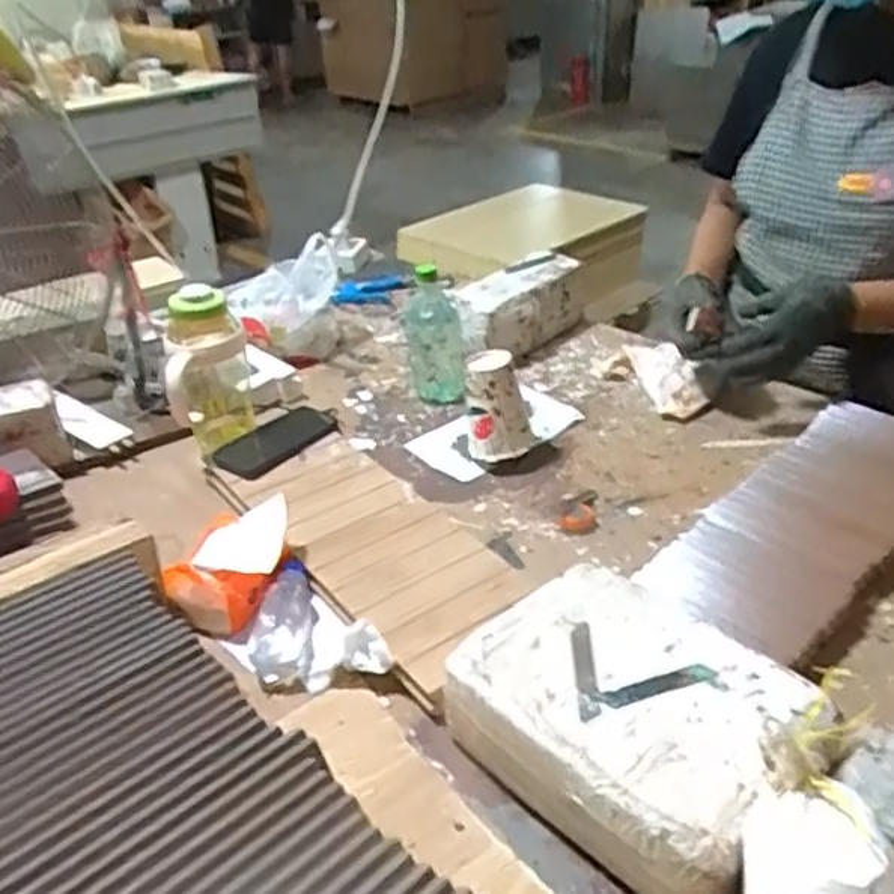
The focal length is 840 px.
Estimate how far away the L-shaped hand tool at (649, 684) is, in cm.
69.6
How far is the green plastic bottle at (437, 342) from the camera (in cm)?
123.3
